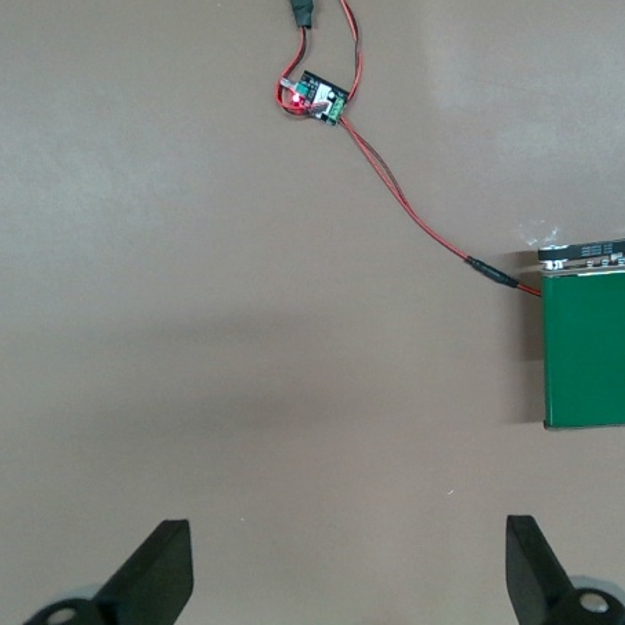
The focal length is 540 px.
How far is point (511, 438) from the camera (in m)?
0.599
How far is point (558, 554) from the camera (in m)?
0.629
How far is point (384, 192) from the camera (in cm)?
54.5
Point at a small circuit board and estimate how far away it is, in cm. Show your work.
Pixel: (315, 91)
Endpoints: (295, 86), (341, 109)
Size in the image = √((341 - 295)² + (109 - 86)²) = 51 px
True size ≈ 5.0 cm
Distance from the camera = focal length × true size / size in the image = 540 × 5.0 / 51 = 52.9 cm
